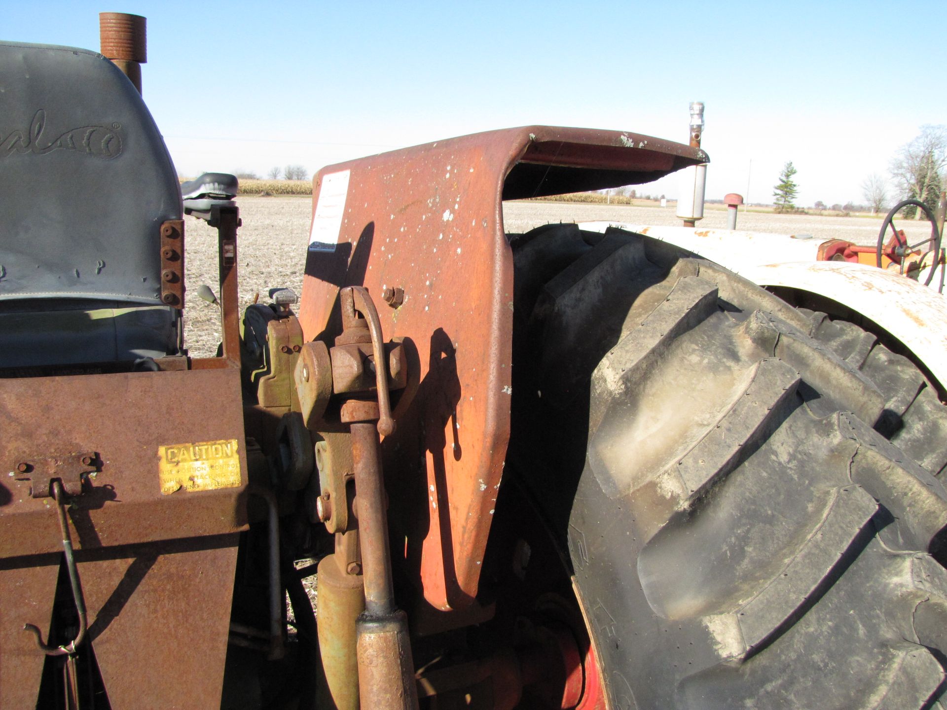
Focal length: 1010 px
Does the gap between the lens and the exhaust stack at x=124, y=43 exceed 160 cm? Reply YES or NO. YES.
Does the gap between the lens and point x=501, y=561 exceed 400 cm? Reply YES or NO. NO.
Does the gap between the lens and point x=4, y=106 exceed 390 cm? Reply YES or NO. NO.
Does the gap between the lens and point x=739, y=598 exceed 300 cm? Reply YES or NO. NO.
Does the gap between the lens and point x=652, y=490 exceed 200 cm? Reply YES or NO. NO.
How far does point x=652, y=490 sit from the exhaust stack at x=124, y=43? 1.872 m.
